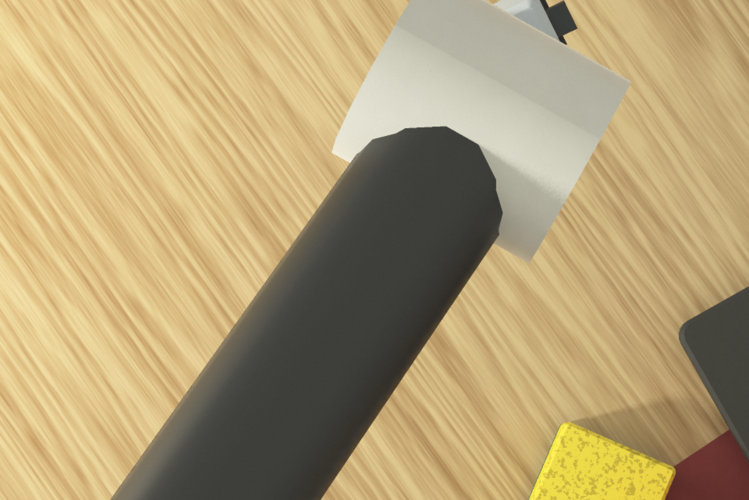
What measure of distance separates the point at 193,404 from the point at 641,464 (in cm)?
50.5

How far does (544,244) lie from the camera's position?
4.695 feet

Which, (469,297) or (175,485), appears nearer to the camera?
(175,485)

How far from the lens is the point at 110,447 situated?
1.421 metres

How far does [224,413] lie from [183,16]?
55.7cm

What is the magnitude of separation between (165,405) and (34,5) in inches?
9.38

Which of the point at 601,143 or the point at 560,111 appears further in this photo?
the point at 601,143

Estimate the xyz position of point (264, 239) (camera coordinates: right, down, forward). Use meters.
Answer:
(-0.062, -0.006, 1.431)

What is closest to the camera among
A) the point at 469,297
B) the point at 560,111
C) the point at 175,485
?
the point at 175,485

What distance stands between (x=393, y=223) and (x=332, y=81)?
1.616ft

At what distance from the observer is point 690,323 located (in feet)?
4.637

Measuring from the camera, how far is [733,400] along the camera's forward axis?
1.410 m

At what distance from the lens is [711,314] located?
141.4 centimetres

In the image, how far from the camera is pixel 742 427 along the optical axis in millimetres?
1408

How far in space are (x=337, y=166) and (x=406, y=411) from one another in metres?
0.143

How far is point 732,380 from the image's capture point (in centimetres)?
141.1

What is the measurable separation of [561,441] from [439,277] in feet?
1.454

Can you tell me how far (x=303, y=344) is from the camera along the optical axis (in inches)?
36.68

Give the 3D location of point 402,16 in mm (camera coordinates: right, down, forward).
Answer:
(11, -89, 975)

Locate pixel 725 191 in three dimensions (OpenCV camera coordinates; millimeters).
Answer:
(198, -33, 1434)

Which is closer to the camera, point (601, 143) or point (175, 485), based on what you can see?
point (175, 485)

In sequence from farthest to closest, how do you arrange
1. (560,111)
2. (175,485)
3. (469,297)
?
(469,297)
(560,111)
(175,485)

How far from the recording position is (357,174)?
97.3 centimetres
